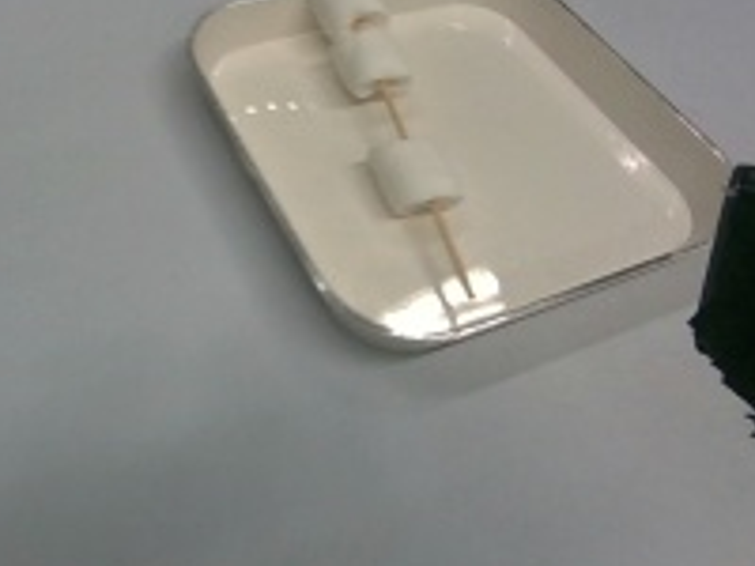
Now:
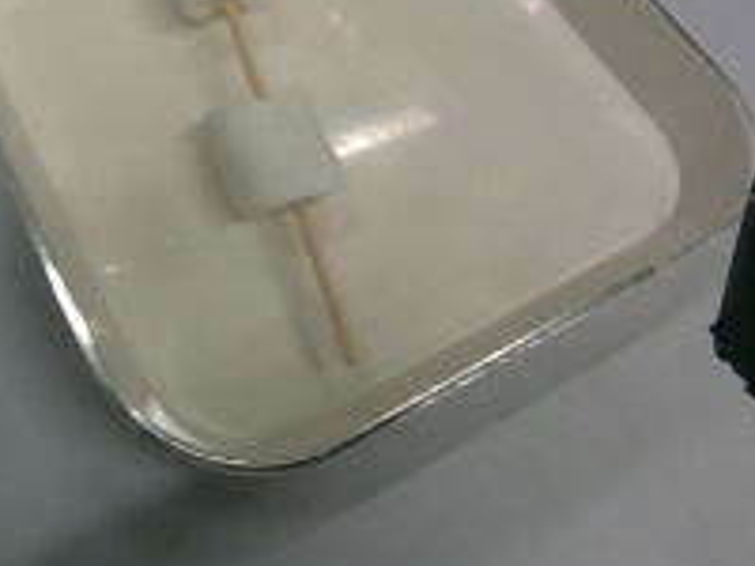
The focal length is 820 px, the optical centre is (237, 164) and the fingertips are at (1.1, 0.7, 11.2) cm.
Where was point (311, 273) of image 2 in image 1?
[443, 250]
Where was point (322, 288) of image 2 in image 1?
[451, 256]
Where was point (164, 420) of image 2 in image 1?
[355, 317]
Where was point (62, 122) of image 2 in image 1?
[273, 154]
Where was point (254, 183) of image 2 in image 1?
[407, 188]
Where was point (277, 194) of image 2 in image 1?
[424, 194]
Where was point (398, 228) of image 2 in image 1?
[497, 232]
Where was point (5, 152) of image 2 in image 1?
[250, 156]
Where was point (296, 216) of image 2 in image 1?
[433, 217]
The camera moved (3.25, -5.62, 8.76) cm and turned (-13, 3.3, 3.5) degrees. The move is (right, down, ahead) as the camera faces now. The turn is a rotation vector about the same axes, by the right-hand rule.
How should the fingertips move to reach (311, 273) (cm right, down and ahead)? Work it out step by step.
Match in image 1: (443, 250)
Lens distortion: small
Corrected for the turn = (443, 250) rotated by (13, -3.3, -3.5) degrees = (393, 52)
Parallax in y = 52 − 273 = -221 px
Pixels from centre = 52 − 164 = -112 px
Depth = (focal length × move down − pixels from centre × move ahead) ÷ parallax = (820 × (-5.62) − (-112) × 8.76) ÷ (-221) = (-4608.4 − (-981.12)) ÷ (-221) = -3627.28 ÷ (-221) = 16.4 cm
Right of the camera = (x − centre x) × depth ÷ focal length = (311 − 237) × 16.4 ÷ 820 = 1.5 cm
Down from the camera = (y − centre y) × depth ÷ focal length = (273 − 164) × 16.4 ÷ 820 = 2.2 cm
Offset = (right, down, depth) − fingertips = (1.5, 2.2, 16.4) − (1.1, 0.7, 11.2) = (0.4, 1.5, 5.2) cm
Between the fingers? no
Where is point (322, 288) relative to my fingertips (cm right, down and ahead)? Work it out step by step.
Match in image 1: (451, 256)
Lens distortion: small
Corrected for the turn = (451, 256) rotated by (13, -3.3, -3.5) degrees = (401, 58)
Parallax in y = 58 − 288 = -230 px
Pixels from centre = 58 − 164 = -106 px
Depth = (focal length × move down − pixels from centre × move ahead) ÷ parallax = (820 × (-5.62) − (-106) × 8.76) ÷ (-230) = (-4608.4 − (-928.56)) ÷ (-230) = -3679.84 ÷ (-230) = 16.0 cm
Right of the camera = (x − centre x) × depth ÷ focal length = (322 − 237) × 16.0 ÷ 820 = 1.7 cm
Down from the camera = (y − centre y) × depth ÷ focal length = (288 − 164) × 16.0 ÷ 820 = 2.4 cm
Offset = (right, down, depth) − fingertips = (1.7, 2.4, 16.0) − (1.1, 0.7, 11.2) = (0.6, 1.7, 4.8) cm
Between the fingers? no
